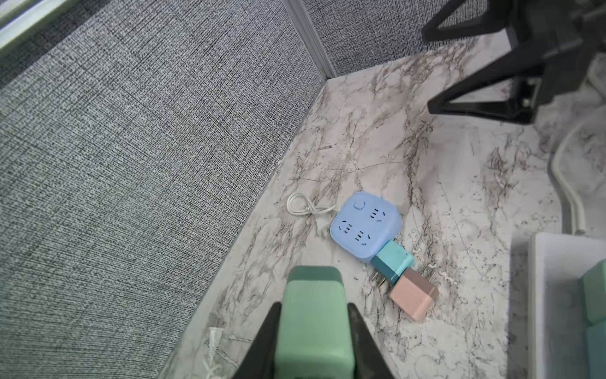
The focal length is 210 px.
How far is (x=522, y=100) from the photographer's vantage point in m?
0.170

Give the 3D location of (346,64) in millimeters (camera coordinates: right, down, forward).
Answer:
(120, -423, 739)

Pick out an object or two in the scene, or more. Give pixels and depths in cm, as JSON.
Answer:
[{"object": "blue square socket", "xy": [365, 226], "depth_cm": 34.0}, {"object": "mint-green plug", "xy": [312, 328], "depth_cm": 7.1}]

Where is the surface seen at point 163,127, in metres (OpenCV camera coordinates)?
(-0.323, -0.136, 0.459)

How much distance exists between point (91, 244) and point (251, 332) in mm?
336

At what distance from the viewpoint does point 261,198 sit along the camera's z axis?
58.8cm

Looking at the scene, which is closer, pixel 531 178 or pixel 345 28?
pixel 531 178

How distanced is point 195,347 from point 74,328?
0.694 feet

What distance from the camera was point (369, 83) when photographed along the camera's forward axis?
59.0cm

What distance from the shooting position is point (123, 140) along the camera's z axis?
1.352 ft

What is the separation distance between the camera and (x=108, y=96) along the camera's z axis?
39.0 centimetres

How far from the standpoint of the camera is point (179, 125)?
1.572 ft

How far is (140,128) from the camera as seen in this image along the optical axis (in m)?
0.429

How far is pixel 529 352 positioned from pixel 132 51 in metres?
0.704

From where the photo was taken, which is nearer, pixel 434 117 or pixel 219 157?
pixel 434 117

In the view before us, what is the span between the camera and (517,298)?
23.1cm

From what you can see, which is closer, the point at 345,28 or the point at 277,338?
the point at 277,338

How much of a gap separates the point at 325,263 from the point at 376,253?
0.331 ft
